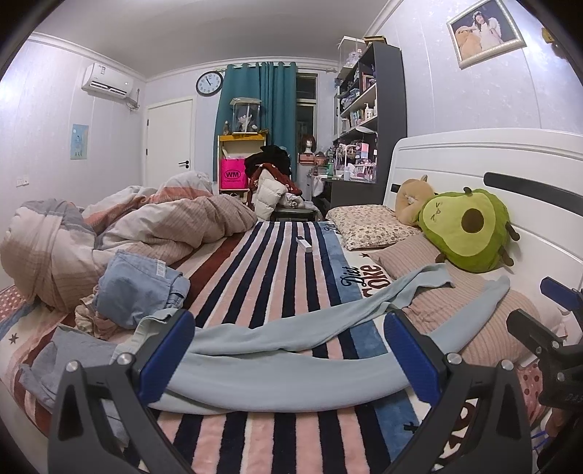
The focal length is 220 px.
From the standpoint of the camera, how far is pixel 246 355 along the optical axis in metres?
0.381

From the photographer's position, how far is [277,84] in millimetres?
2464

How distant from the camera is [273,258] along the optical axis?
89.0 centimetres

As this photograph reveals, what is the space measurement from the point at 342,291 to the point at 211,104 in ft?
10.434

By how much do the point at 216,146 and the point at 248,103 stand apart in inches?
28.96

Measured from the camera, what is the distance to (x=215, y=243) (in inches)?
40.04

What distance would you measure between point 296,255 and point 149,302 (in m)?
0.614

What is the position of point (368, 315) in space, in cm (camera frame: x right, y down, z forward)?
(20.2, 18.0, 52.6)

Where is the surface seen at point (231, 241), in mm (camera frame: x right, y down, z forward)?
(-280, -20, 1053)

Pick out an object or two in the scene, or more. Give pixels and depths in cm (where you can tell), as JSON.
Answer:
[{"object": "avocado plush", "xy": [463, 229], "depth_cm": 55.7}, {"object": "white headboard", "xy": [473, 160]}, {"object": "striped blanket", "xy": [276, 269], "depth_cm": 78.5}, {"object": "ribbed pink pillow", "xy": [486, 330]}, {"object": "crumpled blue denim garment", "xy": [134, 287], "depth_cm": 41.3}, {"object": "bunched duvet", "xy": [120, 233], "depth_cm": 59.5}]

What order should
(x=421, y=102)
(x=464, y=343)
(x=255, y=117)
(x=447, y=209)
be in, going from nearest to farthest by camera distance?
(x=464, y=343)
(x=447, y=209)
(x=421, y=102)
(x=255, y=117)

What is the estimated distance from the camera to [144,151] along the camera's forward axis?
2.756m

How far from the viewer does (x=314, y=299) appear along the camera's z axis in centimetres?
61.0

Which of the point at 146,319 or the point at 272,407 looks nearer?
the point at 272,407

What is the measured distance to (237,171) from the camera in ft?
8.768

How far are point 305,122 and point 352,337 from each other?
10.037 feet

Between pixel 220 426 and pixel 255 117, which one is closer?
pixel 220 426

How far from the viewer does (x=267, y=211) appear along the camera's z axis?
2.036m
